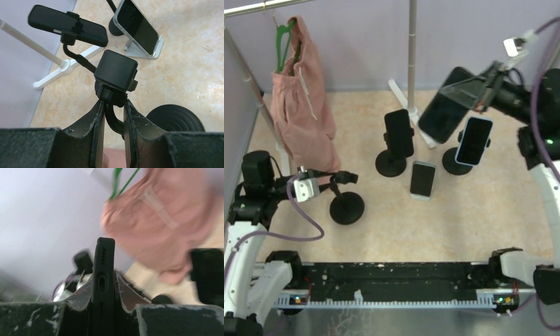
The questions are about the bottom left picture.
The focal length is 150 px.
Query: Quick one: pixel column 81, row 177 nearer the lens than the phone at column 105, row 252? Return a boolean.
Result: false
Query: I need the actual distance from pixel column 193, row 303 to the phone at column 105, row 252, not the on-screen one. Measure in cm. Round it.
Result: 57
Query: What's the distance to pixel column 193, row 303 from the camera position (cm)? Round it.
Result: 54
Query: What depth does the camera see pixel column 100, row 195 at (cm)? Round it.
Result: 80
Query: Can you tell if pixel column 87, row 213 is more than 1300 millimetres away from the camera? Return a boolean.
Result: false
